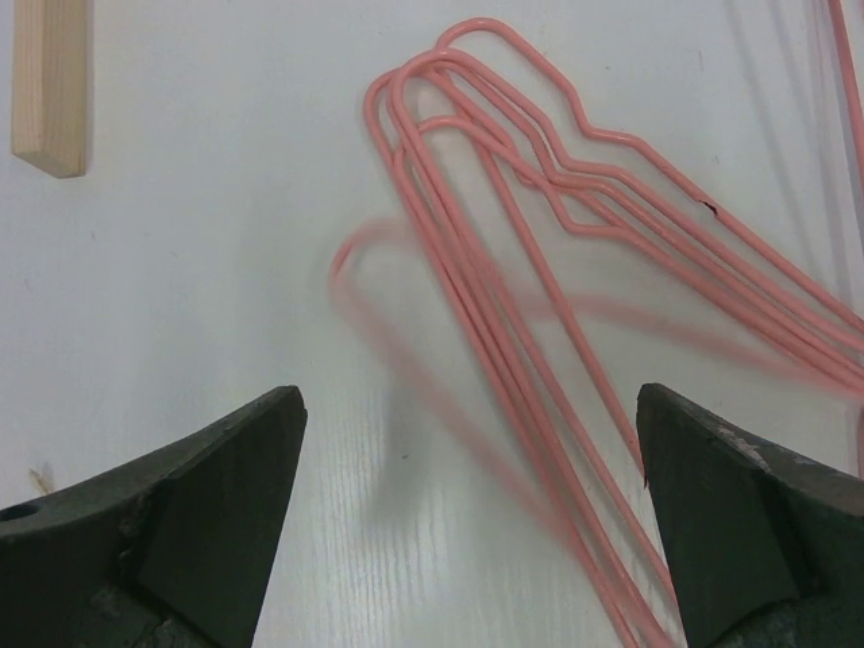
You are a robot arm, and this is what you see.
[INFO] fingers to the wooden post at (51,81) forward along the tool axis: 140 mm
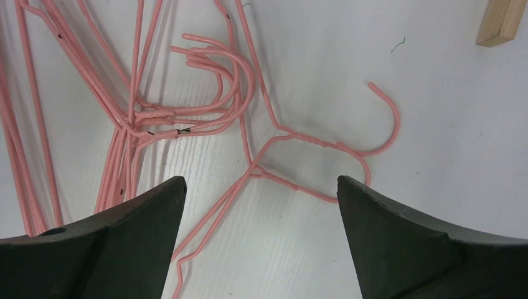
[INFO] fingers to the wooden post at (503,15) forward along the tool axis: 133 mm
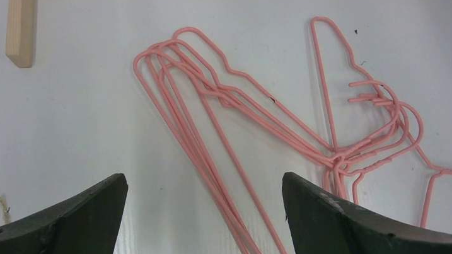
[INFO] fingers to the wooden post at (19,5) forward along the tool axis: 193 mm
